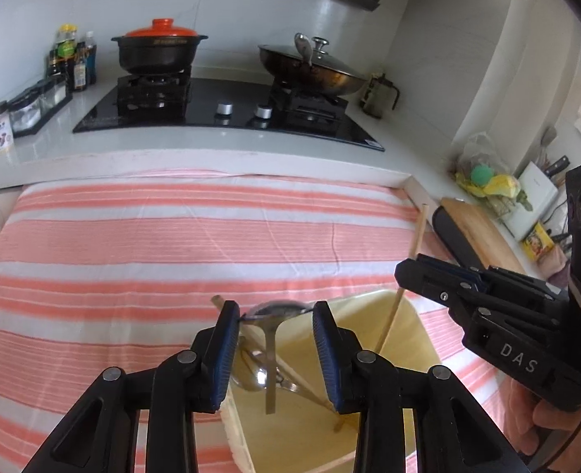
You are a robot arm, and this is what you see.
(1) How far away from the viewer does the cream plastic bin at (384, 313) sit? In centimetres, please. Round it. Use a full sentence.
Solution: Along the camera's viewing axis, the cream plastic bin at (384, 313) is 20 cm out.
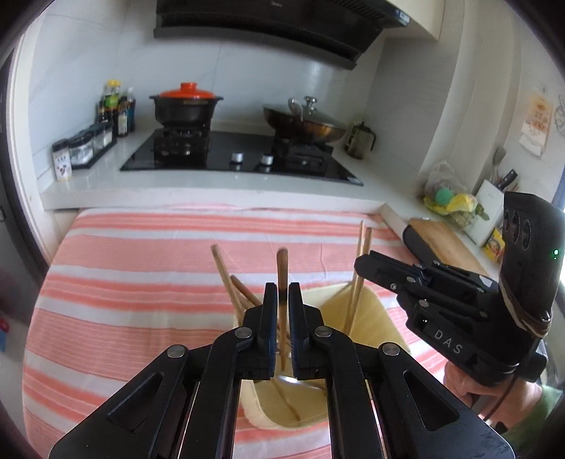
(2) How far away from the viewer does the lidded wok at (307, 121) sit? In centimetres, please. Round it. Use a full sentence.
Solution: Along the camera's viewing axis, the lidded wok at (307, 121) is 59 cm out.
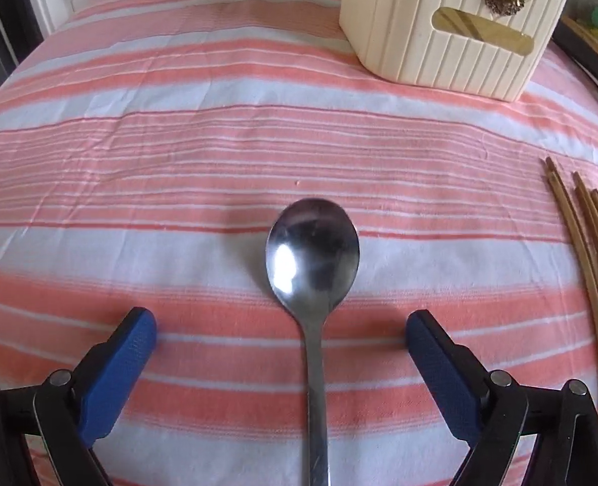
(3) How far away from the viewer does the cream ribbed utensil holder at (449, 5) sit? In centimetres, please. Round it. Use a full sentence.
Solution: Along the camera's viewing axis, the cream ribbed utensil holder at (449, 5) is 14 cm out.
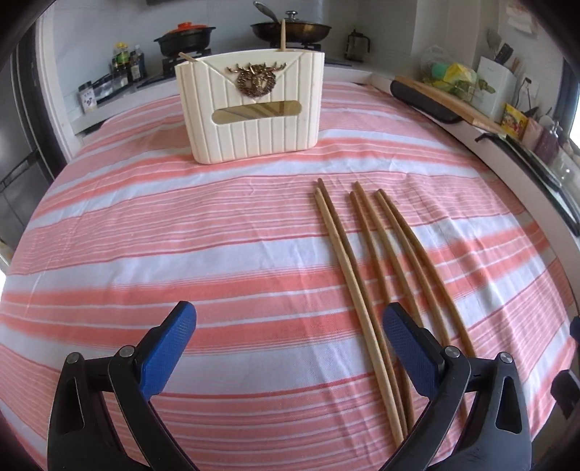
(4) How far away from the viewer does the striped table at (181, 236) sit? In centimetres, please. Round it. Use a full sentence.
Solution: Along the camera's viewing axis, the striped table at (181, 236) is 17 cm out.
